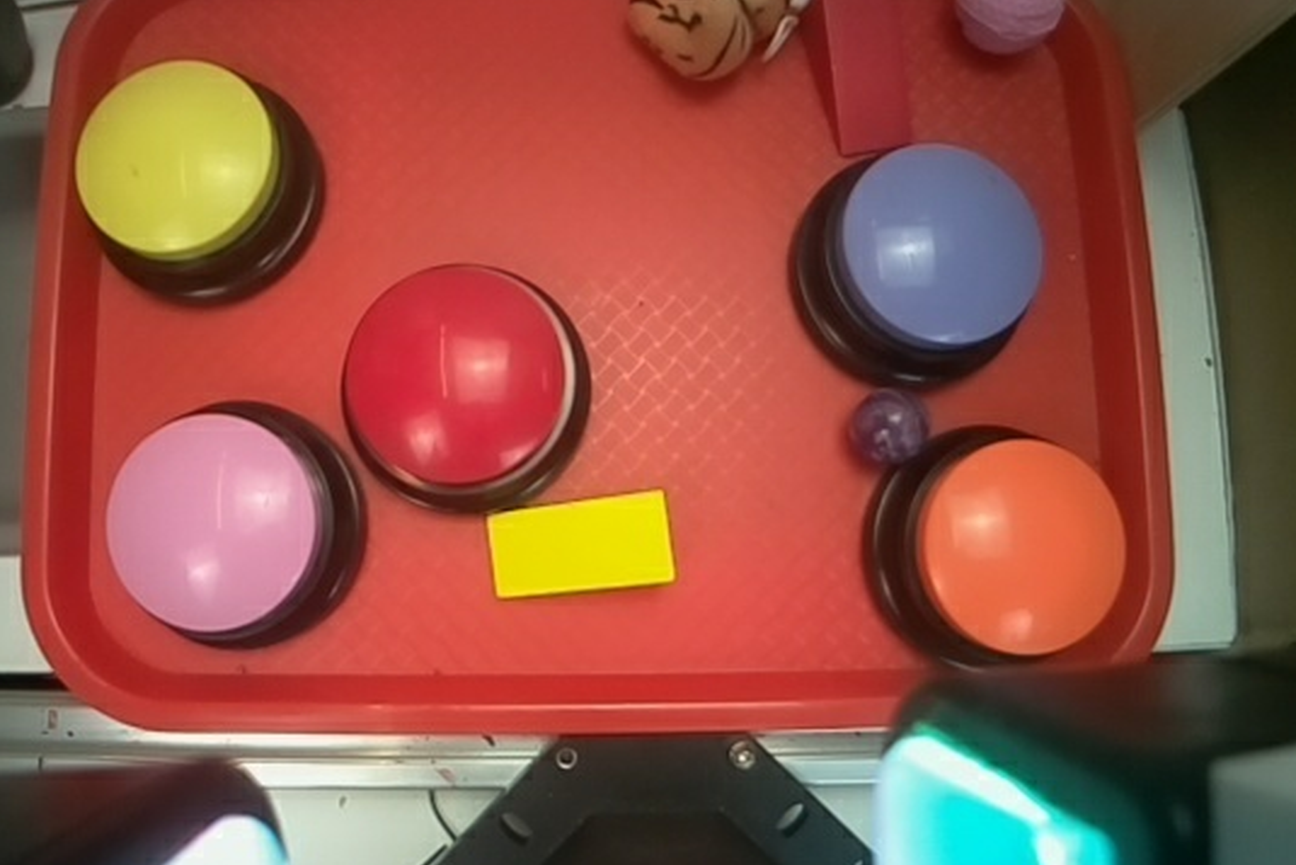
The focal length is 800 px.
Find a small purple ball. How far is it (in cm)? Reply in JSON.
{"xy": [890, 430], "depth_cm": 27.0}
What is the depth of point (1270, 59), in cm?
26.5
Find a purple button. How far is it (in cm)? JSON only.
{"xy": [933, 250], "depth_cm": 26.3}
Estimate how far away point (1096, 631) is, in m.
0.286
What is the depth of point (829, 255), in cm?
27.3
